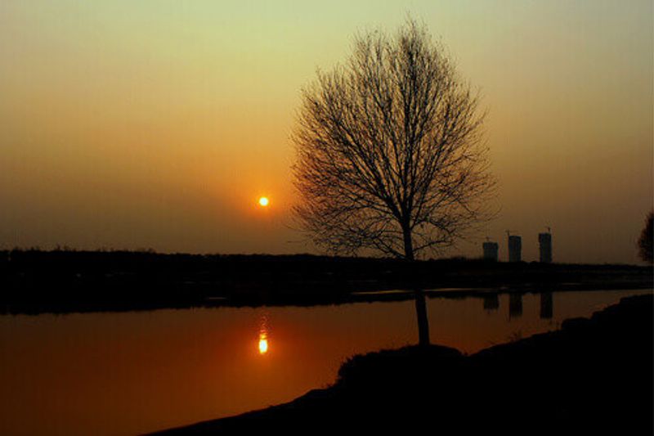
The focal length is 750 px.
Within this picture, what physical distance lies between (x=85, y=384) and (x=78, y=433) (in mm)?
4662

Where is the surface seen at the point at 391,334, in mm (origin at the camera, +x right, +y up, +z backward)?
(2531, -4553, -29344)

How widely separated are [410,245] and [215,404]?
455 inches

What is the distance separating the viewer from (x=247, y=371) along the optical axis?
2211 centimetres

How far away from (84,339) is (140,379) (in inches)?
298

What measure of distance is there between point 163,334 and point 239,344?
4.24m

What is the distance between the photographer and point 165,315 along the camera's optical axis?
117ft

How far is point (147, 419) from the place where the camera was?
16.7m

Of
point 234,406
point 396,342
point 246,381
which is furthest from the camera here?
point 396,342

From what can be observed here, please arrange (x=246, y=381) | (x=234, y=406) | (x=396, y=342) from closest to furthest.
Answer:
(x=234, y=406) < (x=246, y=381) < (x=396, y=342)

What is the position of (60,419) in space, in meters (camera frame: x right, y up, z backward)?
(-5.84, -4.41, -16.53)

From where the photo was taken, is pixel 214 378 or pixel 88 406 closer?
pixel 88 406

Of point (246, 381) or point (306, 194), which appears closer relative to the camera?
point (246, 381)

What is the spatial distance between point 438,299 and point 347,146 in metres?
19.9

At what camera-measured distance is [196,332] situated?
29906 mm

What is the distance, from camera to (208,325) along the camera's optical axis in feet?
105

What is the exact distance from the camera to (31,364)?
2214 centimetres

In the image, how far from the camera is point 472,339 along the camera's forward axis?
28.1 metres

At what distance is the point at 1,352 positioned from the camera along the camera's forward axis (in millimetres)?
24266

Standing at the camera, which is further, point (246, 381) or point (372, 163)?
point (372, 163)

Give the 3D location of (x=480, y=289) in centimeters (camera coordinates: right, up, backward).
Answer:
(1156, -542, -5681)

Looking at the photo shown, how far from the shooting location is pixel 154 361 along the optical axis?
2358cm

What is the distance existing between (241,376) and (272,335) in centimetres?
788
